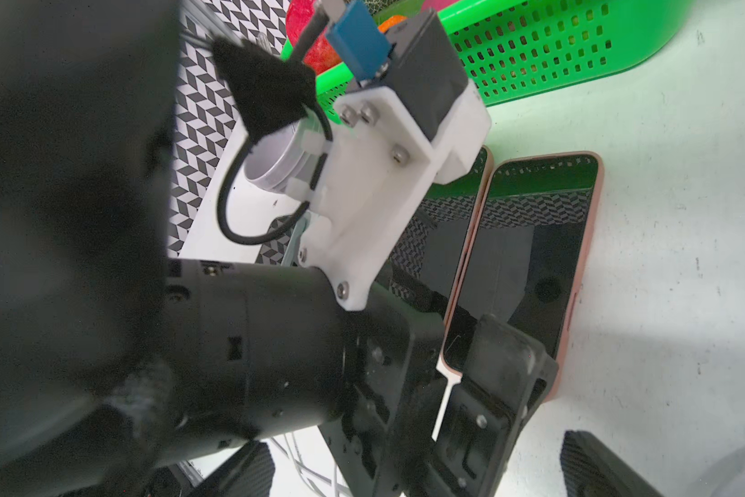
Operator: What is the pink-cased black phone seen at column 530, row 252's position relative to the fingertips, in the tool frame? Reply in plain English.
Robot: 0.085 meters right, 0.013 meters up and 0.110 meters forward, relative to the hand.
